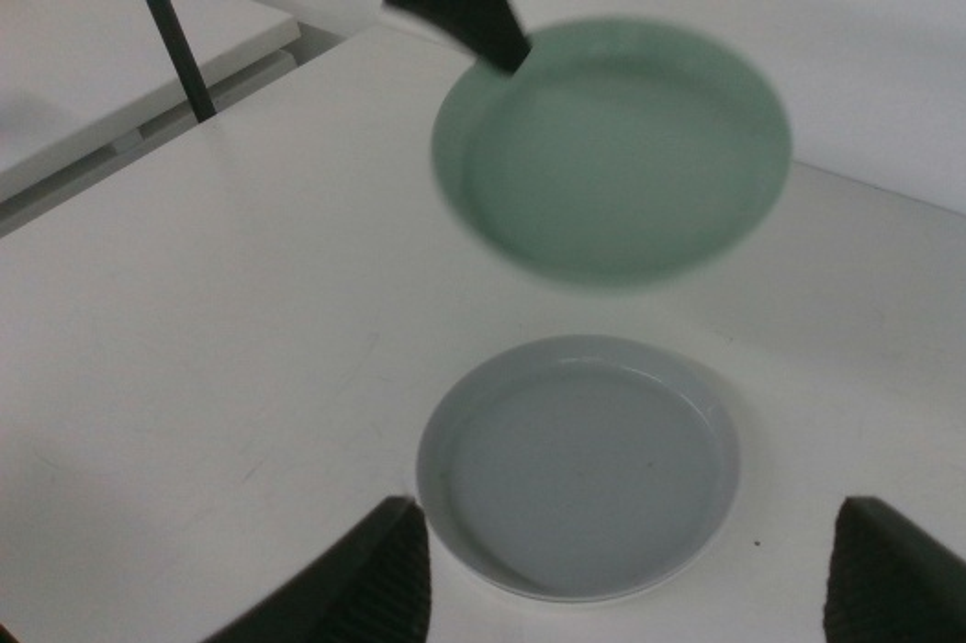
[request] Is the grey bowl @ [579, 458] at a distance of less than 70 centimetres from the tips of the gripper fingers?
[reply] Yes
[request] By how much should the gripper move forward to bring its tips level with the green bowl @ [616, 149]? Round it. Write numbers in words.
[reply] Thirty-three centimetres
